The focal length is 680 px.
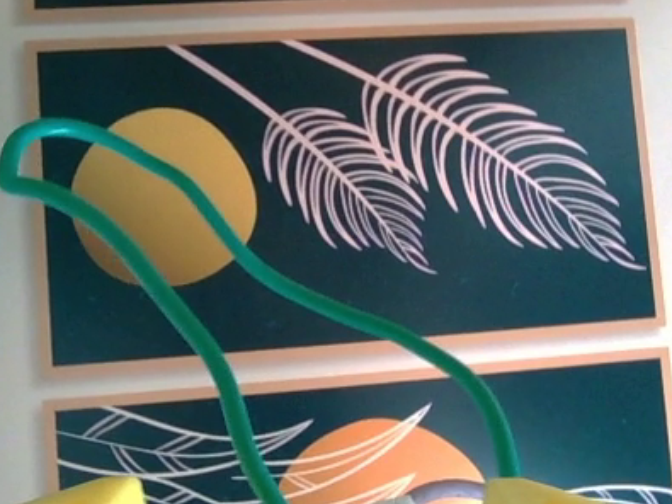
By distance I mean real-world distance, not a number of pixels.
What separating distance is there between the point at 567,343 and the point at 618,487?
0.15 metres

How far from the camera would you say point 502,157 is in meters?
0.70

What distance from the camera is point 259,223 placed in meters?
0.67

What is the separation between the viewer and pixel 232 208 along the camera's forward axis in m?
0.67

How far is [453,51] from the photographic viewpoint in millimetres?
705

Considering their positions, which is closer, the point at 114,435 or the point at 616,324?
the point at 114,435

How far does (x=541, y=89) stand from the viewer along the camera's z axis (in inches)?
28.13

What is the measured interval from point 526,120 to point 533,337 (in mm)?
225

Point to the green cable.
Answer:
[208, 344]

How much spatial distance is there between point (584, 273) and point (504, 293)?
8.8 centimetres

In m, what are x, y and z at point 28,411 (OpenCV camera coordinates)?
(-0.292, 0.151, 0.619)

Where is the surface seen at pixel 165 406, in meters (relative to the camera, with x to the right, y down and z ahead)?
(-0.165, 0.149, 0.642)

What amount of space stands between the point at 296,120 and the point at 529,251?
0.27 m

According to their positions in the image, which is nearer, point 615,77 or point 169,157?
point 169,157

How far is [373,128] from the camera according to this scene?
0.69 m

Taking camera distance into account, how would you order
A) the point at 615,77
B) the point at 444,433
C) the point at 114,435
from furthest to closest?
the point at 615,77 → the point at 444,433 → the point at 114,435

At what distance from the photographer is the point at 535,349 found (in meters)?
0.69

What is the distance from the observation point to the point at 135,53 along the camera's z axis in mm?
663
